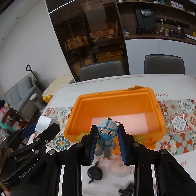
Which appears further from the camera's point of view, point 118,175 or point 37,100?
point 37,100

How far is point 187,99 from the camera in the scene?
1.135ft

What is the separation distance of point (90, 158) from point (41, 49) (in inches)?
81.08

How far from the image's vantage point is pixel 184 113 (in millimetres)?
305

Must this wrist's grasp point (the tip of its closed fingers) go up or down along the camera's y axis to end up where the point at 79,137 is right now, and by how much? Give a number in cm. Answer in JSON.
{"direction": "down", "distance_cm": 6.1}

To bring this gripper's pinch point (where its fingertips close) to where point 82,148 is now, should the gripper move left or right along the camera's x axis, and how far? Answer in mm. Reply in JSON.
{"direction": "left", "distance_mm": 29}

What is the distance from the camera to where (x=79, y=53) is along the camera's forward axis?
135.9cm

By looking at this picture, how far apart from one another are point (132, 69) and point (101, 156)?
1.044 m

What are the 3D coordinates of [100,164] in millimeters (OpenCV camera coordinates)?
(4, 248, 284)

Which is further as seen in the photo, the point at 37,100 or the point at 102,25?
the point at 37,100

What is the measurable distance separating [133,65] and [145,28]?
0.637 m

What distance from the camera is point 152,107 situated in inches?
10.03

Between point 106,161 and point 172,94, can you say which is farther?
point 172,94

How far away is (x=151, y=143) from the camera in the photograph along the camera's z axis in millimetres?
197

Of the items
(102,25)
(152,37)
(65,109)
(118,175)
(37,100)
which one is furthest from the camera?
(37,100)

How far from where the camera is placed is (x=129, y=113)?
39.3 centimetres

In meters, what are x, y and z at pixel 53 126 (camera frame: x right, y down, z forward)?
(-0.072, 0.044, 0.131)

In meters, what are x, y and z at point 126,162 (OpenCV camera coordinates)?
(0.022, 0.051, 0.059)

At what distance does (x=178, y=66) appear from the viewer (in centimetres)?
51.6

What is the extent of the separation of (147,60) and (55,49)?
1558mm

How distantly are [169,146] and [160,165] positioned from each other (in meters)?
0.321

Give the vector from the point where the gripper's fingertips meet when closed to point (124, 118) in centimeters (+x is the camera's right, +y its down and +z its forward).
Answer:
(10.1, 4.5, 27.0)

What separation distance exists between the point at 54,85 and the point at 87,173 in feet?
5.514

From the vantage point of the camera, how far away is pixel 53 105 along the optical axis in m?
0.682

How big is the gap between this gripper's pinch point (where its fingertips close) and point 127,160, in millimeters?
68

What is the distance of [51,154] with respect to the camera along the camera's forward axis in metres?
0.061

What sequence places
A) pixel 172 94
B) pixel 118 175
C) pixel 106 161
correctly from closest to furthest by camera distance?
pixel 118 175 → pixel 106 161 → pixel 172 94
